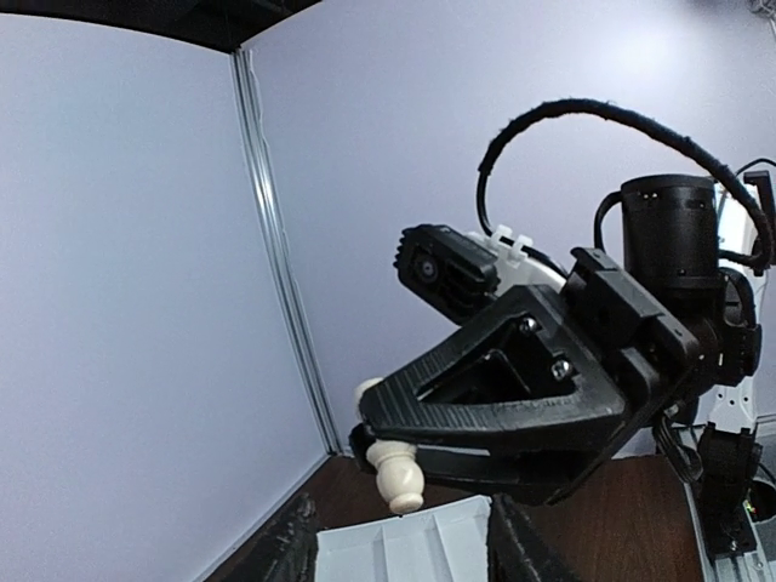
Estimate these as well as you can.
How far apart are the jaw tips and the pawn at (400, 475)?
14mm
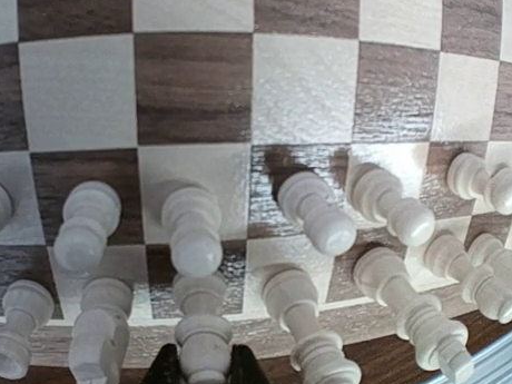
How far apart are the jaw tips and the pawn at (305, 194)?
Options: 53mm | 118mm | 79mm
53mm
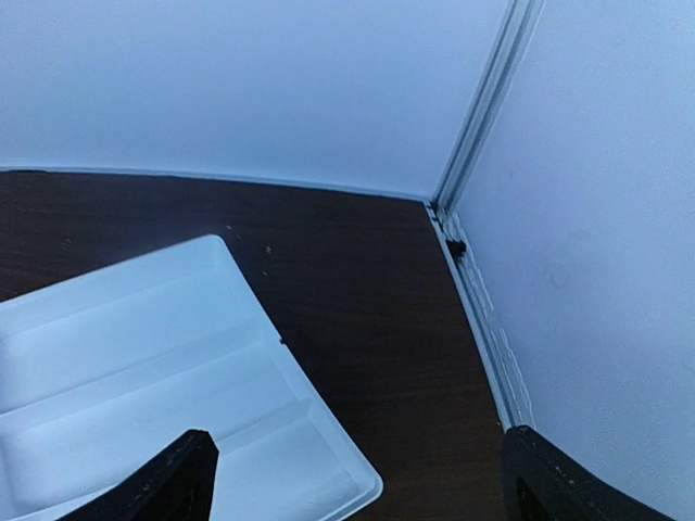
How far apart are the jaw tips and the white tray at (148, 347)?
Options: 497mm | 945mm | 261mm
261mm
